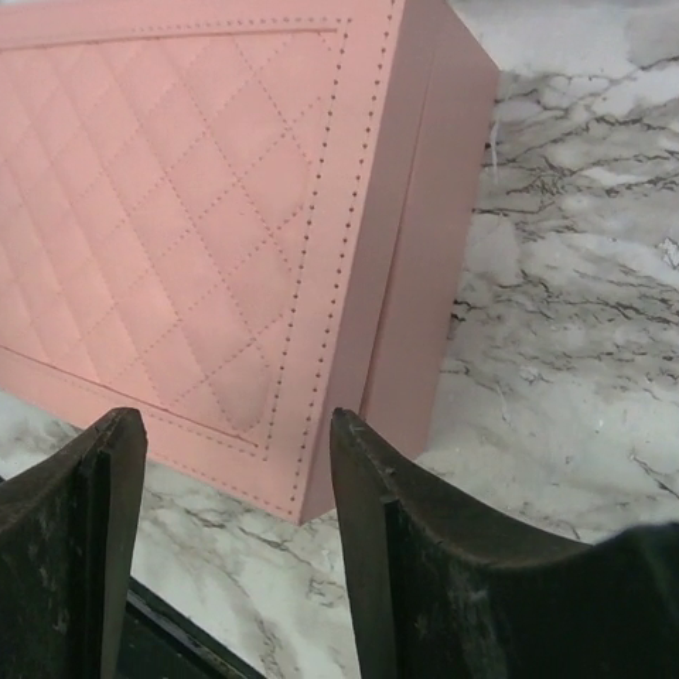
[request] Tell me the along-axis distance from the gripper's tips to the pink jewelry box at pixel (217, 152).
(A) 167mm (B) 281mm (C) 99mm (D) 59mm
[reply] C
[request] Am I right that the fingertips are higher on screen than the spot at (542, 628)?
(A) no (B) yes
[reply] B
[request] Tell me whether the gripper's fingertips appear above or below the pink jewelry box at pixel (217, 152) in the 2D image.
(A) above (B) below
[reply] B
